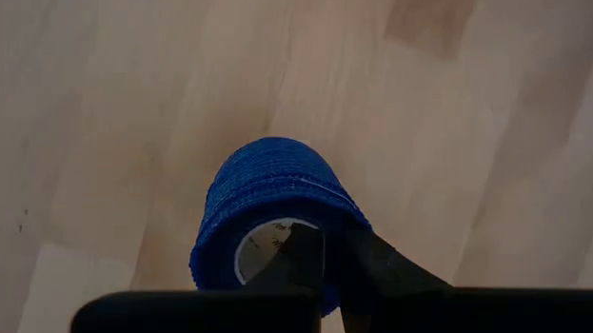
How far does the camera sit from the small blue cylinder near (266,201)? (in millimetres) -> 83 millimetres
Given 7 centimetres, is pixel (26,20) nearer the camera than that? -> no
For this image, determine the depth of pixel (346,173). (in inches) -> 6.5 inches
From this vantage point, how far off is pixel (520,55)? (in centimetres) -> 17.7 centimetres
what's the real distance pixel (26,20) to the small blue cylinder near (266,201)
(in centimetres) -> 14.2 centimetres
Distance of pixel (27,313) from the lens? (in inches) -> 5.7 inches
